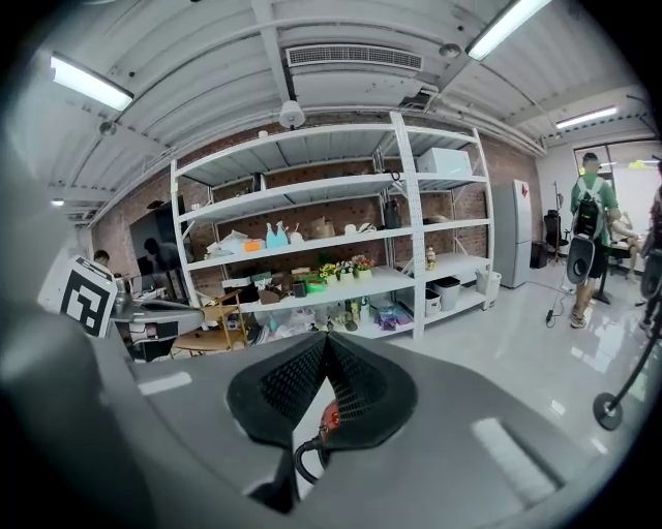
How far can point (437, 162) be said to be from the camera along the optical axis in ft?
3.426

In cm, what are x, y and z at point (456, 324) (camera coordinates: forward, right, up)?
(127.7, 128.2, -63.9)

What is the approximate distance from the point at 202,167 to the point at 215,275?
1253mm

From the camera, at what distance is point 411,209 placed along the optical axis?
1053mm

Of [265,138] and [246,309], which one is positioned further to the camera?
[246,309]

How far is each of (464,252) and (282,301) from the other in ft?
6.935

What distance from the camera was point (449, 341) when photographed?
1.114 metres

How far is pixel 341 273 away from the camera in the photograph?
138.0cm

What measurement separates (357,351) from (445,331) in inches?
67.42

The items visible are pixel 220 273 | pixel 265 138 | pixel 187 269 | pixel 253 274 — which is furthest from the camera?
pixel 220 273

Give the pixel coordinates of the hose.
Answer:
(310,444)

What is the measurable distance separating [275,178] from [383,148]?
1170mm

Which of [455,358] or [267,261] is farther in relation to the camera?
[267,261]

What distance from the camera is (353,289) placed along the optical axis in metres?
1.192

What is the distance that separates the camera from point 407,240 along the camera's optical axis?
1.759 m

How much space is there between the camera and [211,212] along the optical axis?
1.011 metres

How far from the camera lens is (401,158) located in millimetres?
993

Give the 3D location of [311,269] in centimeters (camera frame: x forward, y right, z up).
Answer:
(174.1, -20.7, -7.8)
